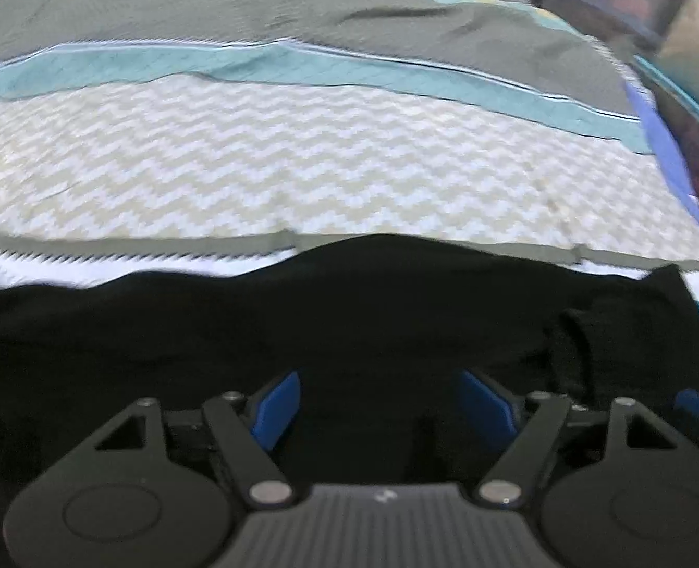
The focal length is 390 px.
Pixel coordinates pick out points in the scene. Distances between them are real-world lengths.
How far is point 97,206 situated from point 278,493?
0.929 feet

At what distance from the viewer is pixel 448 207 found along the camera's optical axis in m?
0.30

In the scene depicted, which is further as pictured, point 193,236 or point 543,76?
point 543,76

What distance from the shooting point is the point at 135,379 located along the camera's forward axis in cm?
16.3

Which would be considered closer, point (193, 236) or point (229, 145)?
point (193, 236)

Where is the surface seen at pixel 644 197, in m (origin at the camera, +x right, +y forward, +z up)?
(0.397, 0.406, 0.121)

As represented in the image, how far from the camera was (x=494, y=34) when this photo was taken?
0.51 metres

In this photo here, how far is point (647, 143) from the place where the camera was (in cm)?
50.9

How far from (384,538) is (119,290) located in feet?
0.63

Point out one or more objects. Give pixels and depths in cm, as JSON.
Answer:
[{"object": "striped quilt", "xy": [297, 162], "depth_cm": 31.5}]

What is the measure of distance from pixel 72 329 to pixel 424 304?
20.0cm

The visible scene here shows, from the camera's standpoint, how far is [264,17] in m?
0.44

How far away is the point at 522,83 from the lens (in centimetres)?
49.4

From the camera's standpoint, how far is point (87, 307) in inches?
6.92

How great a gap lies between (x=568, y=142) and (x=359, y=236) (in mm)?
393

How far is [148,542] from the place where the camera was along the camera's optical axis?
0.142 feet

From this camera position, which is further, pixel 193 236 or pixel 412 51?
pixel 412 51

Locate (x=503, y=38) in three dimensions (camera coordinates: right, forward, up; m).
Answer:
(0.243, 0.508, 0.407)
